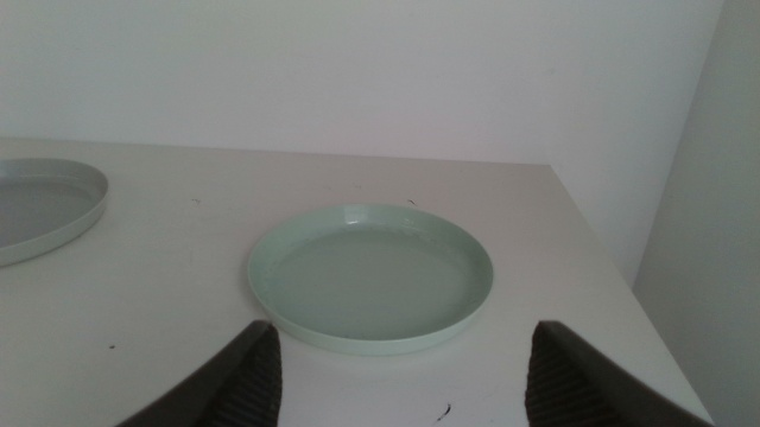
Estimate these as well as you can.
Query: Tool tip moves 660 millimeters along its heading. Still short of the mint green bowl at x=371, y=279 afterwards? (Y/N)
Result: N
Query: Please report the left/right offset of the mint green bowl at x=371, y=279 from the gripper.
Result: 15 millimeters to the left.
